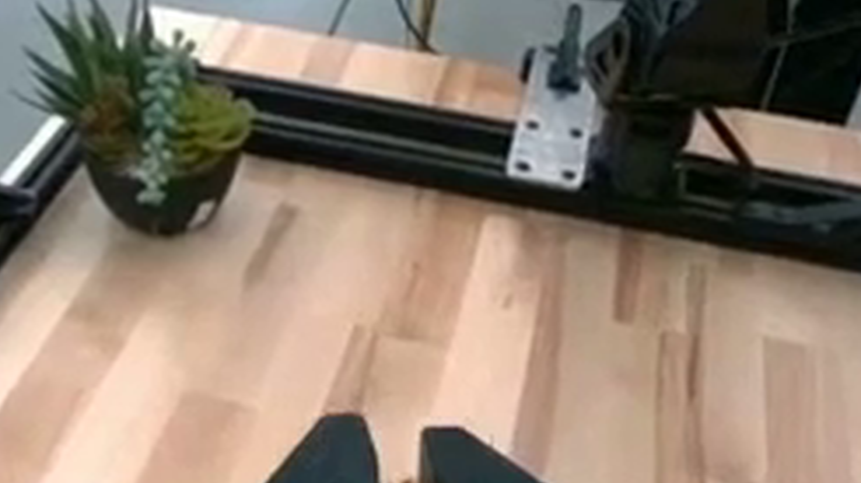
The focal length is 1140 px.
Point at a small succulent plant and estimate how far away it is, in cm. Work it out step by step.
Pixel: (162, 120)
Edge pixels: (43, 8), (210, 163)
Apparent size = √((210 − 43)² + (163 − 8)²) = 228 px
Physical size ≈ 13.9 cm
Depth = focal length × physical size ÷ apparent size = 1140 × 13.9 ÷ 228 = 69.5 cm
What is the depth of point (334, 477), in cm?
9.1
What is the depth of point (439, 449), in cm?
9.9
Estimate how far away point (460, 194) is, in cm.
76.3
